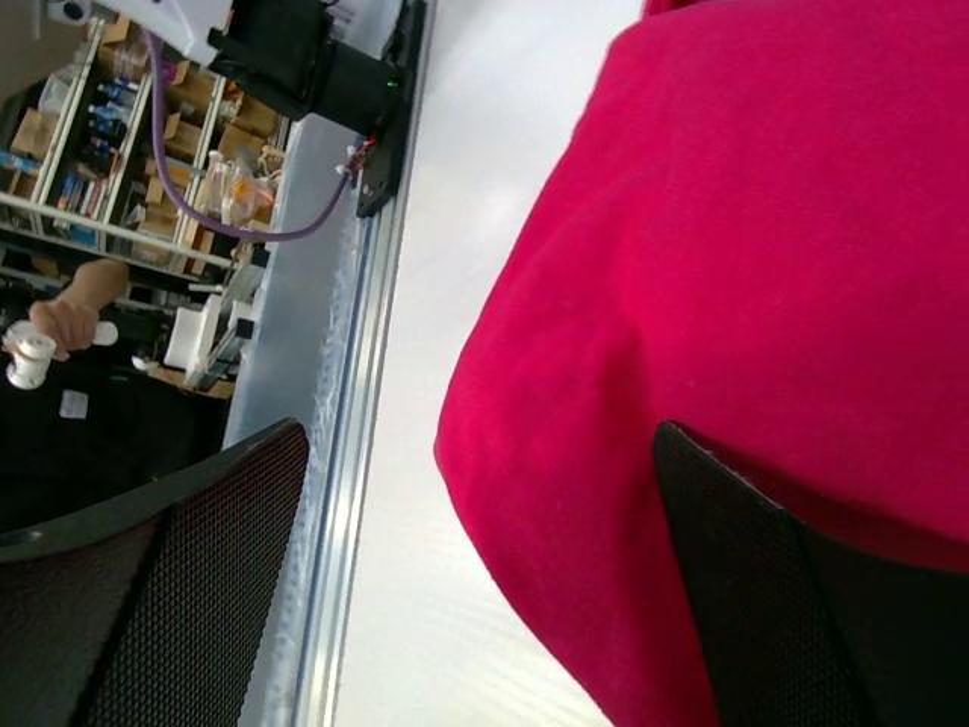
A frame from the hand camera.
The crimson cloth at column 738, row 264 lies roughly 7.3 centimetres from the fingertips.
